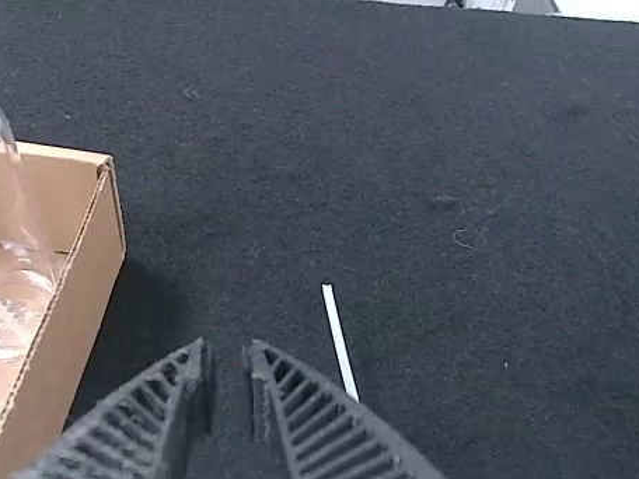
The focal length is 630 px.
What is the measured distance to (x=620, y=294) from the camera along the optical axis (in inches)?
11.04

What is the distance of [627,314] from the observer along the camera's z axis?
274mm

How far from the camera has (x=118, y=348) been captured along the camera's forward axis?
0.780 ft

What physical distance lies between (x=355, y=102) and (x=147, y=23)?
0.455ft

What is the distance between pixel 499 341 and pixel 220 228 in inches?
4.98

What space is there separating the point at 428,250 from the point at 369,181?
0.156 ft

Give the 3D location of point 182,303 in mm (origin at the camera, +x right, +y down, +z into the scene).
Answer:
(-56, 26, 254)

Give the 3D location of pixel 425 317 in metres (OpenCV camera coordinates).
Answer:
(0.043, 0.032, 0.263)

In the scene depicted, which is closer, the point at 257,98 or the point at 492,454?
the point at 492,454

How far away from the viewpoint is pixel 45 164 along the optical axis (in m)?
0.225

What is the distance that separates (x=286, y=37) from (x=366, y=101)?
0.073 m

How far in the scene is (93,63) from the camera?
34.8 centimetres

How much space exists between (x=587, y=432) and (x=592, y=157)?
15.6 centimetres

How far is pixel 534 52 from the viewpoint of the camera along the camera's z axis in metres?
0.396

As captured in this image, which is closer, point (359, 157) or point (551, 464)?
point (551, 464)

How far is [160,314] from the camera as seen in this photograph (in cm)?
25.0

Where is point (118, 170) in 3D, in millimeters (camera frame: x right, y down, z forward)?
(-97, -33, 299)

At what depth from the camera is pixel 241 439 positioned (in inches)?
8.63

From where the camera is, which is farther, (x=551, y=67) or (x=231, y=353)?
(x=551, y=67)

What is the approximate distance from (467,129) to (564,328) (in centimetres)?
12.4

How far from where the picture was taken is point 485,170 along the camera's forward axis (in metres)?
0.324
